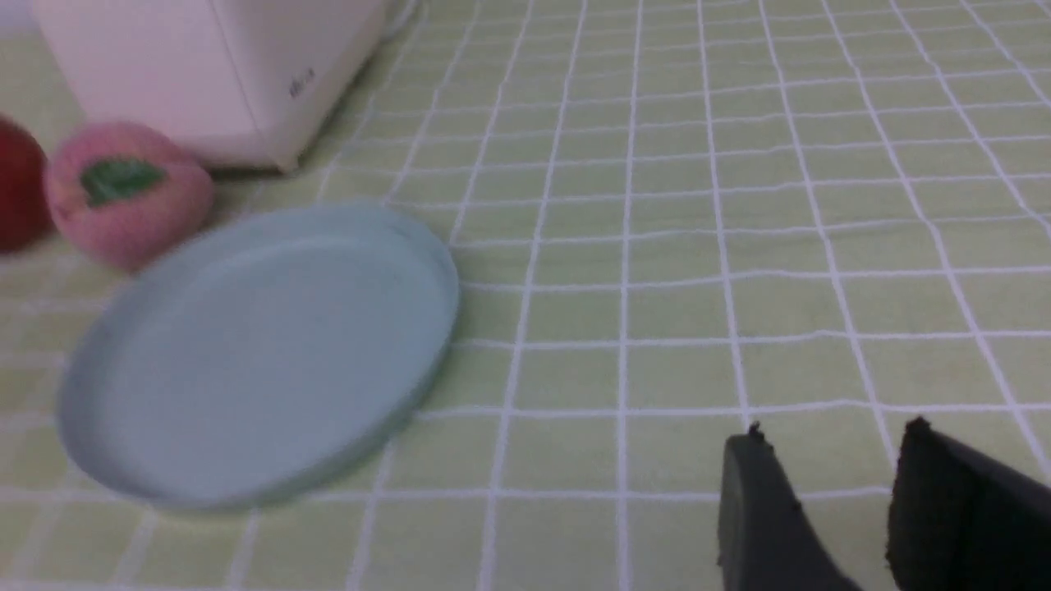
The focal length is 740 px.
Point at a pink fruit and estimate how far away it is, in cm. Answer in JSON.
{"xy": [129, 187], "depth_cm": 38.2}
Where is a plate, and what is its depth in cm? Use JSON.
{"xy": [253, 366], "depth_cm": 34.9}
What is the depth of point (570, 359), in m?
0.323
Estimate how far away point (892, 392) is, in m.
0.280
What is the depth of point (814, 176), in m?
0.396
